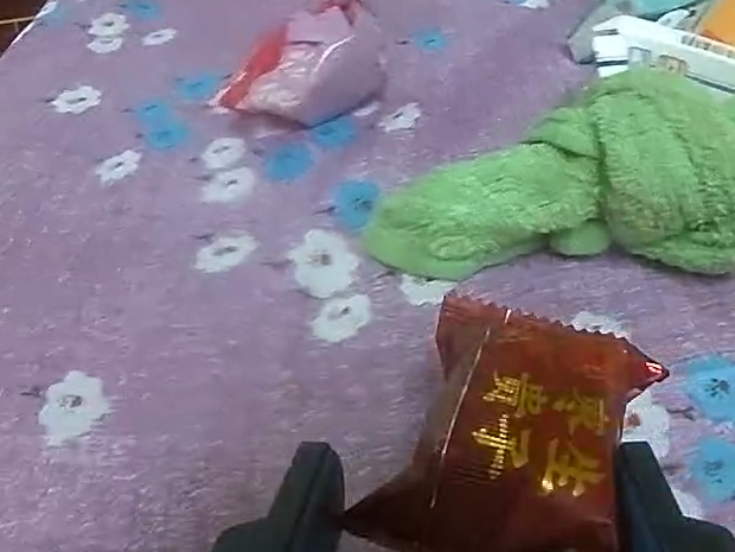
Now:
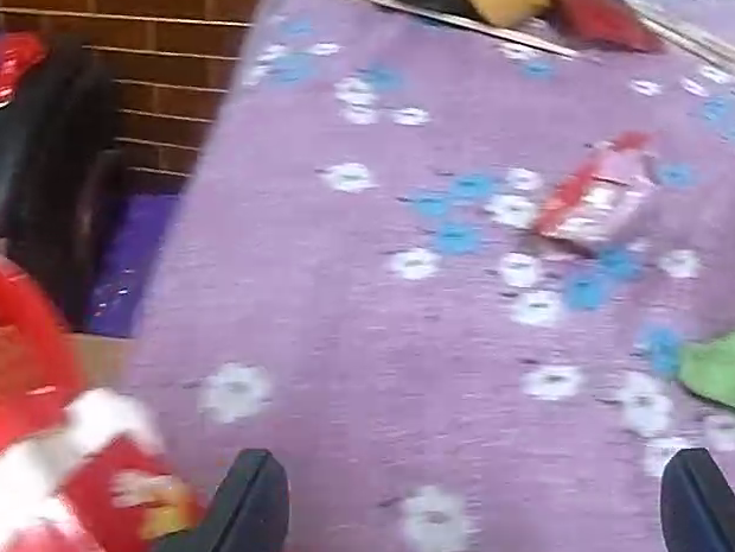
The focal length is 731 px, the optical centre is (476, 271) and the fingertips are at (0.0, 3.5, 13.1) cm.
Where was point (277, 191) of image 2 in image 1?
[5, 125]
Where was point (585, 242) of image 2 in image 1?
[282, 110]
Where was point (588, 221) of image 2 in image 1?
[277, 86]
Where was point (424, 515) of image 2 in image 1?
[62, 401]
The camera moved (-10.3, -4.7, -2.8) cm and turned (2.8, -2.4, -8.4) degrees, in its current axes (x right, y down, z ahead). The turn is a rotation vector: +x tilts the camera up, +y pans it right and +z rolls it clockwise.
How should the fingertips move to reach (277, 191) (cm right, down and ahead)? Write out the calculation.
In image 1: (5, 125)
Lens distortion: too large to triangulate
Depth by eye ≈ 32.6 cm
Right of the camera ≈ -9.1 cm
Down from the camera ≈ -3.7 cm
From the fingertips = (right, down, depth) - fingertips = (-9.1, -3.7, 32.6) - (0.0, 3.5, 13.1) = (-9.1, -7.2, 19.5) cm
If I closed now, would that point be between the fingertips? no
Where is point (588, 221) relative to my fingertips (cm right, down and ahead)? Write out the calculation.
In image 1: (277, 86)
Lens distortion: small
Without the rotation = (277, 86) rotated by (-2.8, 2.4, 8.4) degrees = (337, 101)
Disparity in x = 337 - 588 = -251 px
Pixels from centre = 337 - 476 = -139 px
Depth = (focal length * move right - pixels from centre * move ahead) / disparity = (731 * (-10.3) - (-139) * (-2.8)) / (-251) = (-7529.3 - 389.2) / (-251) = -7918.5 / (-251) = 31.5 cm
Right of the camera = (x - centre x) * depth / focal length = (588 - 476) * 31.5 / 731 = 4.8 cm
Down from the camera = (y - centre y) * depth / focal length = (221 - 271) * 31.5 / 731 = -2.2 cm
From the fingertips = (right, down, depth) - fingertips = (4.8, -2.2, 31.5) - (0.0, 3.5, 13.1) = (4.8, -5.7, 18.4) cm
If I closed now, would that point be between the fingertips? no
